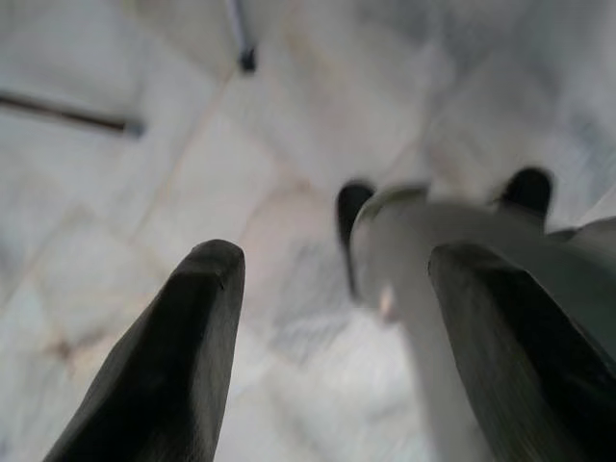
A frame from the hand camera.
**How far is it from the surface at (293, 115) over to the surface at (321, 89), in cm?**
I get 6 cm.

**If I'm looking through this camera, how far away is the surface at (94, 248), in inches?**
25 in.

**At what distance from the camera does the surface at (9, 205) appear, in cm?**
Its depth is about 63 cm.

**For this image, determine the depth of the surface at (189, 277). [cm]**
Depth: 7 cm.

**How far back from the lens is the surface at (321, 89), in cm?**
59 cm or so.

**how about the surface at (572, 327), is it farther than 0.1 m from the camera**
No.

